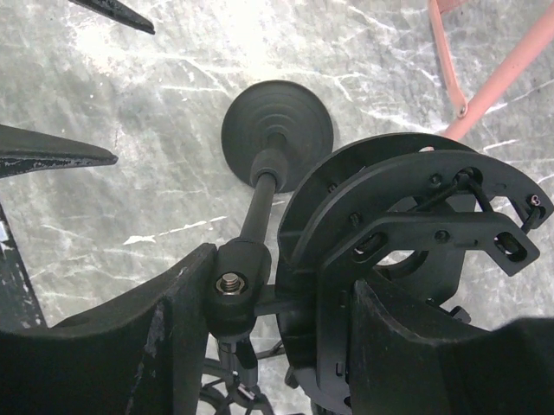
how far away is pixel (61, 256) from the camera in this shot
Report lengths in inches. Depth: 15 inches.
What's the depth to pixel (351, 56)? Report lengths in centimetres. Close to 38 centimetres.
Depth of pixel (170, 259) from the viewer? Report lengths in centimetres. Approximately 40 centimetres.
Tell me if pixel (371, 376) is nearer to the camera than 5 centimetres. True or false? False.
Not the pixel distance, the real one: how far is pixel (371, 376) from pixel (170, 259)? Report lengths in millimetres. It's about 350 millimetres.
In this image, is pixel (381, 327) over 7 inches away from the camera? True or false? False.
